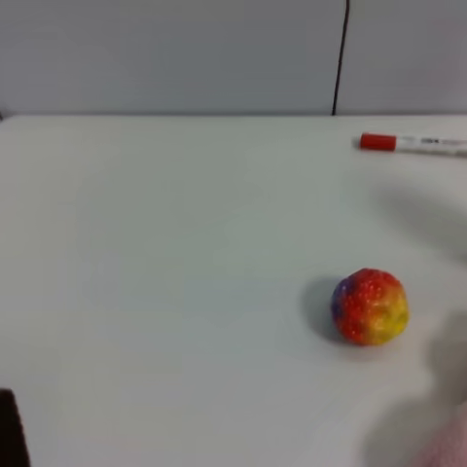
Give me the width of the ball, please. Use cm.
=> 6.3 centimeters.
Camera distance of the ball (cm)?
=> 48.3 centimeters.
